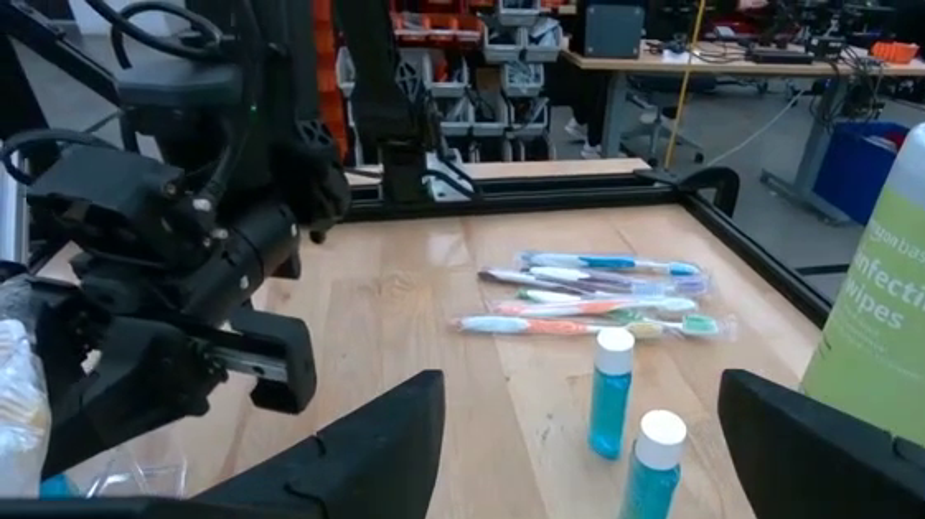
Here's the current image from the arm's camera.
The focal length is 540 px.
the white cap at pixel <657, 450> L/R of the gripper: Right.
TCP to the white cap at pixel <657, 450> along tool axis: 0.123 m.
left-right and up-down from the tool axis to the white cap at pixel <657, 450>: Right by 0.053 m; down by 0.105 m.
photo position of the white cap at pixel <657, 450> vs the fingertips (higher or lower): Lower.
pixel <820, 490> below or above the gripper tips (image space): Below.
